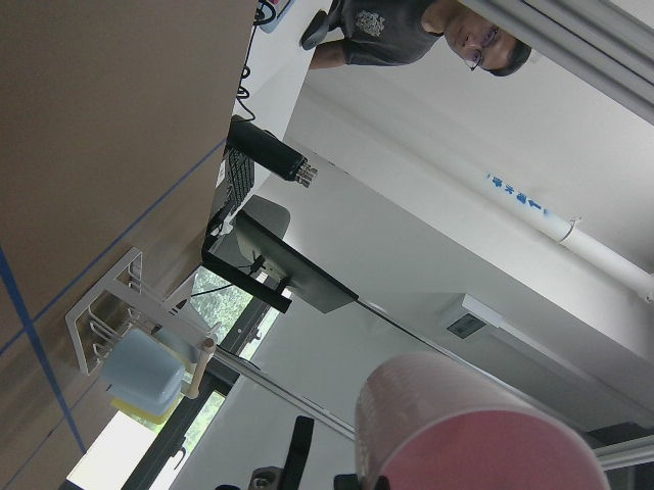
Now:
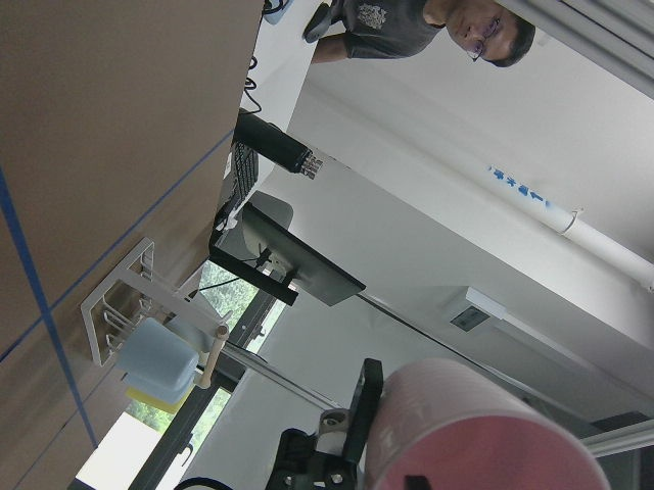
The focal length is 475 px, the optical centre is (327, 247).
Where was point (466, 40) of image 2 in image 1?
[464, 49]
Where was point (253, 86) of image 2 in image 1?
[246, 95]
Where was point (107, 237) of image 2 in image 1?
[93, 248]
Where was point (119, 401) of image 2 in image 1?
[105, 410]
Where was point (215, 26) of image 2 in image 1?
[204, 37]
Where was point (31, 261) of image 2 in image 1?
[11, 275]
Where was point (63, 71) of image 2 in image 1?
[42, 87]
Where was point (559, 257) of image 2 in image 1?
[556, 266]
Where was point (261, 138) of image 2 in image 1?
[255, 145]
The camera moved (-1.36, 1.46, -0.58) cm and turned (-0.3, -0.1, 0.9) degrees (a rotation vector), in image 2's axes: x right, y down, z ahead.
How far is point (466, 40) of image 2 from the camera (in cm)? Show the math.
Same point in image 1: (464, 49)
Lens distortion: small
Without the rotation = (464, 49) rotated by (0.3, 0.1, -0.9) degrees = (462, 44)
Parallax in x = 462 - 466 = -4 px, too small to triangulate
Estimated depth ~ 138.7 cm
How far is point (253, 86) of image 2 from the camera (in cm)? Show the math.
Same point in image 1: (246, 95)
Lens distortion: small
Without the rotation = (246, 95) rotated by (0.3, 0.1, -0.9) degrees = (244, 94)
Parallax in x = 244 - 253 = -9 px, too small to triangulate
Estimated depth ~ 80.7 cm
